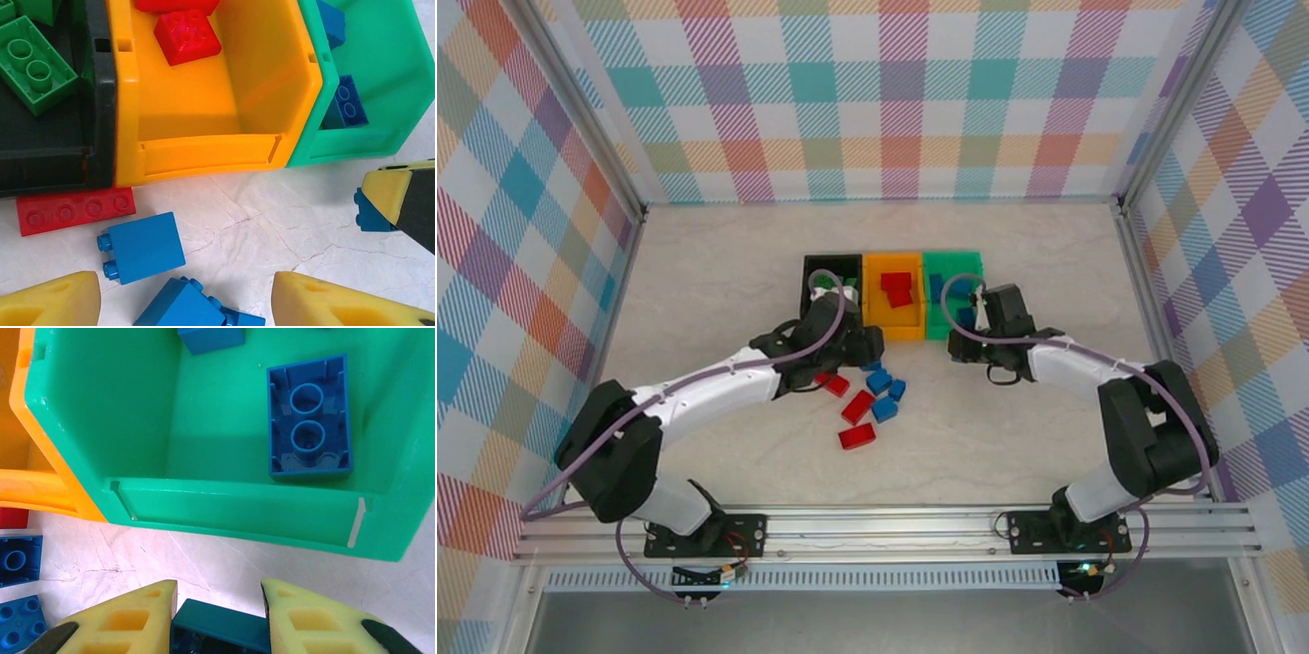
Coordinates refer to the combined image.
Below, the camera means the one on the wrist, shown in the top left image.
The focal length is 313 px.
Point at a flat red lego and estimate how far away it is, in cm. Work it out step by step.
Location: (76, 211)
Edges: (19, 217), (132, 195)
Size in the image = √((132 - 19)² + (217 - 195)²) = 115 px
True size ≈ 6.3 cm
Distance from the camera = focal length · true size / size in the image = 313 · 6.3 / 115 = 17.1 cm
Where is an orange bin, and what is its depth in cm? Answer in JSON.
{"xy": [196, 114], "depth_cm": 23.6}
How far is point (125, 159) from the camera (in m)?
0.164
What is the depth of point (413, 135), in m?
0.332
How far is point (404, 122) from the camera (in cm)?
25.0
